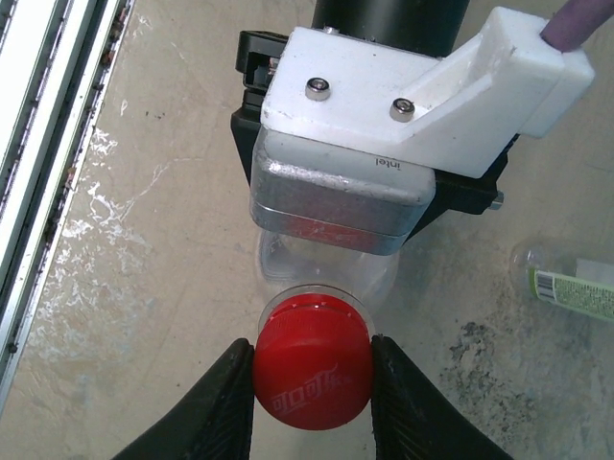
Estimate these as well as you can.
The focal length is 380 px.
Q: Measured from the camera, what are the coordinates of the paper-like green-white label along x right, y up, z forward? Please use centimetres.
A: (23.7, -5.9, 31.2)
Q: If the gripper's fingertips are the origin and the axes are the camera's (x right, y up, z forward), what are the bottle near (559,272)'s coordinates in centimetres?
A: (23.1, -0.9, 24.6)
